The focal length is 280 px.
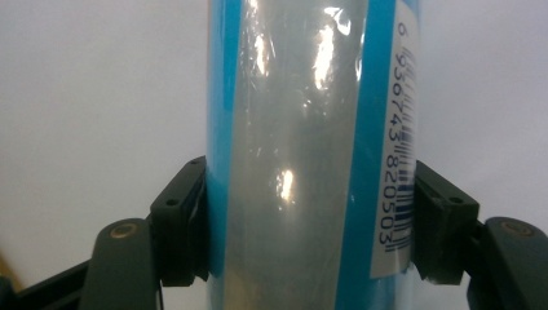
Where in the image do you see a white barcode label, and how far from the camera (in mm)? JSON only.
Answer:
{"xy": [394, 149], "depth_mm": 70}

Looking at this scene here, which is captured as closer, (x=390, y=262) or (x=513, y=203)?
(x=390, y=262)

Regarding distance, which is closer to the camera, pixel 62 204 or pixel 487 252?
pixel 487 252

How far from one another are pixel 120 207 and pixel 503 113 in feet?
0.593

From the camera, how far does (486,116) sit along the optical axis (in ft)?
0.406

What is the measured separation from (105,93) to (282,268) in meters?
0.115

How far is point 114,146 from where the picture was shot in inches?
5.14

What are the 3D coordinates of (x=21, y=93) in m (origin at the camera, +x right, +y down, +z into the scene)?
(-0.118, -0.029, 0.130)

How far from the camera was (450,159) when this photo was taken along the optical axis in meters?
0.126

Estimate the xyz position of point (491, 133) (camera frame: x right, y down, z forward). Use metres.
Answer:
(0.097, -0.010, 0.124)

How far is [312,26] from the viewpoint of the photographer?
64 millimetres

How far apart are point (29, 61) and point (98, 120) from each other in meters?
0.041

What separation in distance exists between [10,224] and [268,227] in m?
0.146

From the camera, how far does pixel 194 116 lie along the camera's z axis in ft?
0.420

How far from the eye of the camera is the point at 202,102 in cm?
12.7

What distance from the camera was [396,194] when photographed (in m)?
0.071

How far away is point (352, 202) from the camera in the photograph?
0.219ft
